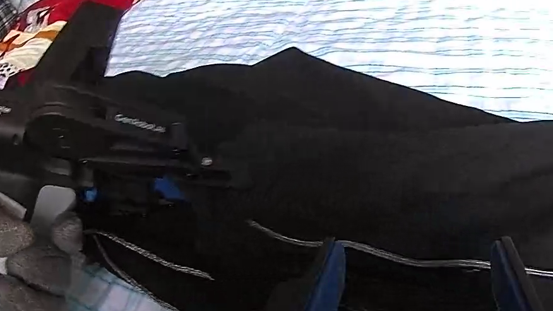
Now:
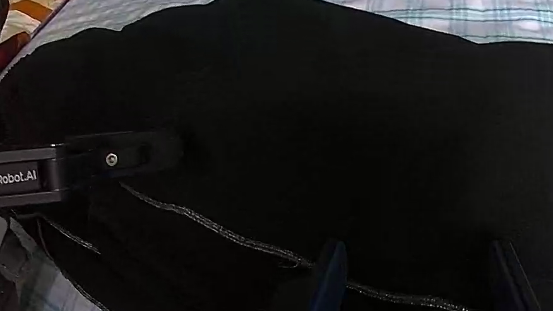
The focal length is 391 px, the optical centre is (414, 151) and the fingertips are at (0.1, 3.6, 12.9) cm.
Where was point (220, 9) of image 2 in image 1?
[263, 70]
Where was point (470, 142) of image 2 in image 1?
[502, 189]
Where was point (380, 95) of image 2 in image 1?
[429, 153]
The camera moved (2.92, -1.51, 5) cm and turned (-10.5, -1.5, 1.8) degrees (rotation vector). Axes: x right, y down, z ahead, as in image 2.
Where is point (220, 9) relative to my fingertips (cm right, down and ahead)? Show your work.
In image 1: (263, 70)
Lens distortion: too large to triangulate
Estimated depth ≈ 27.7 cm
Right of the camera ≈ -16.0 cm
Down from the camera ≈ -11.7 cm
Offset = (right, down, depth) − fingertips = (-16.0, -11.7, 27.7) − (0.1, 3.6, 12.9) = (-16.1, -15.3, 14.8) cm
Would the fingertips close on that exact spot? no
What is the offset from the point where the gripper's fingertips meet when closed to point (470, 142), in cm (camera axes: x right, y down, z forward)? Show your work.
In image 1: (502, 189)
Lens distortion: small
Without the rotation = (502, 189) rotated by (10.5, 1.5, -1.8) degrees = (513, 114)
Parallax in x = 513 − 470 = 43 px
Pixels from centre = 513 − 414 = 99 px
Depth = (focal length × move right − pixels from centre × move ahead) / parallax = (391 × 2.92 − 99 × 5) / 43 = (1141.72 − 495) / 43 = 646.72 / 43 = 15.0 cm
Right of the camera = (x − centre x) × depth / focal length = (470 − 414) × 15.0 / 391 = 2.1 cm
Down from the camera = (y − centre y) × depth / focal length = (142 − 151) × 15.0 / 391 = -0.3 cm
Offset = (right, down, depth) − fingertips = (2.1, -0.3, 15.0) − (0.1, 3.6, 12.9) = (2.0, -3.9, 2.1) cm
Would the fingertips close on that exact spot? no
